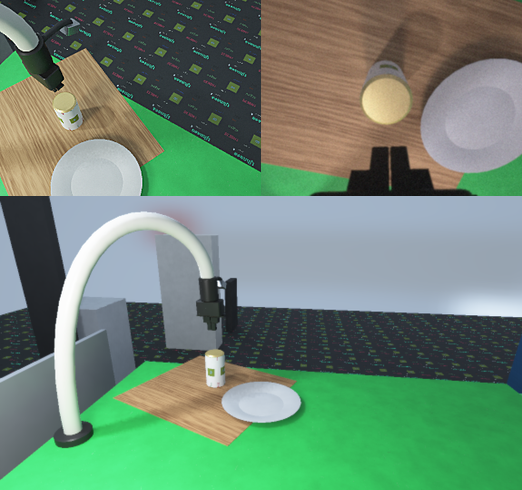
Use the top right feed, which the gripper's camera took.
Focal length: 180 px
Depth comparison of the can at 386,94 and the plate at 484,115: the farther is the plate.
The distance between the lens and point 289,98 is 339 mm.
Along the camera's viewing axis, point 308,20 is 297 mm out.
